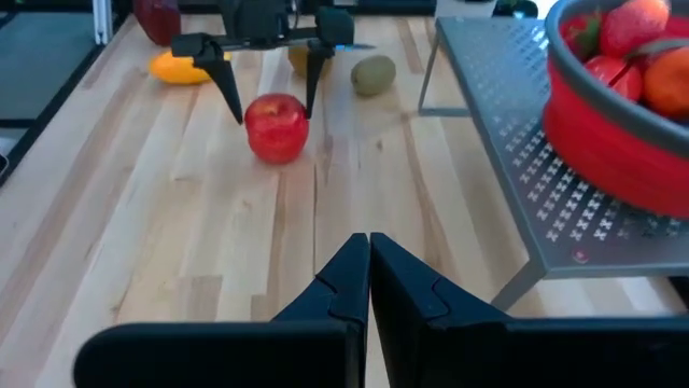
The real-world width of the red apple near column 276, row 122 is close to 6.8 cm.
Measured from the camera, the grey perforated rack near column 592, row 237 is 21.9 cm away.
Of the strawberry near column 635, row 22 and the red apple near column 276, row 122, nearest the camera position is the strawberry.
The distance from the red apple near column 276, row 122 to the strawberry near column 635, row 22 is 31.2 cm.
